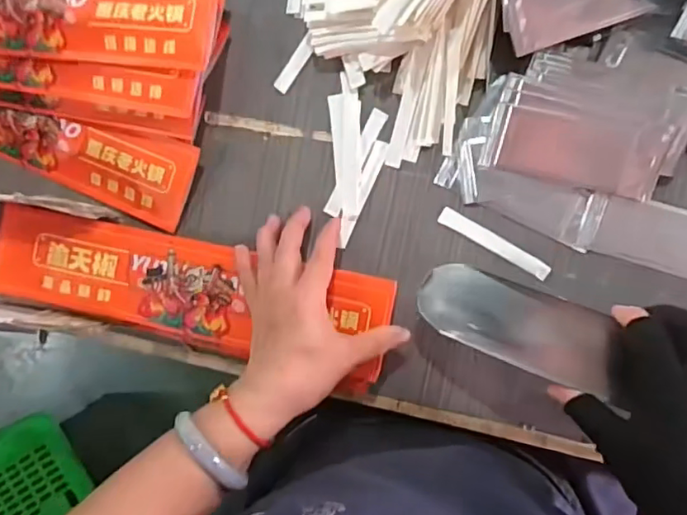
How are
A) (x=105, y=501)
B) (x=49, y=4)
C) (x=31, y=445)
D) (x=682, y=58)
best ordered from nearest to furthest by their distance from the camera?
(x=105, y=501) < (x=682, y=58) < (x=49, y=4) < (x=31, y=445)

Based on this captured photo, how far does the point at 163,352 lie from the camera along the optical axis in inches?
19.30

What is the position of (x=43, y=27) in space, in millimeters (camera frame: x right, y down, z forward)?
(-246, -188, 460)

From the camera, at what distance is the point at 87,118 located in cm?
47.8

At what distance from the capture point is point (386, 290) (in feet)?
1.46

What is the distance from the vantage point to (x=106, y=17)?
448 millimetres

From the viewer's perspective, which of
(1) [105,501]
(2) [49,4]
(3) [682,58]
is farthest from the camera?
(2) [49,4]

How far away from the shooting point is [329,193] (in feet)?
1.52

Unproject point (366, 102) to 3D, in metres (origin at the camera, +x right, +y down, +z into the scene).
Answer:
(0.018, -0.124, 0.455)

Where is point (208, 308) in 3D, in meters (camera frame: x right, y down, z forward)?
(-0.110, 0.041, 0.459)

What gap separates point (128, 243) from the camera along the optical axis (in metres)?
0.47

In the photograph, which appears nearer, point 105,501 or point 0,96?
point 105,501

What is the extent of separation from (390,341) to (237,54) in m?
0.27

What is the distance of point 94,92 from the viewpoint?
1.522ft

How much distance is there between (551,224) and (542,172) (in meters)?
0.04

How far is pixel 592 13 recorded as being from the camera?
1.290ft

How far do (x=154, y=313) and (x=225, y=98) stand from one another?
0.622 feet

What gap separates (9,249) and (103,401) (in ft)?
2.69

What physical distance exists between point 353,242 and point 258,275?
0.268ft

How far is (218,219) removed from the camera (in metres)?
0.48

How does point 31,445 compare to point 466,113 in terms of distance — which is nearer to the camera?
point 466,113

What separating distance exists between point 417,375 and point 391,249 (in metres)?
0.10

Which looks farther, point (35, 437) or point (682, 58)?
point (35, 437)
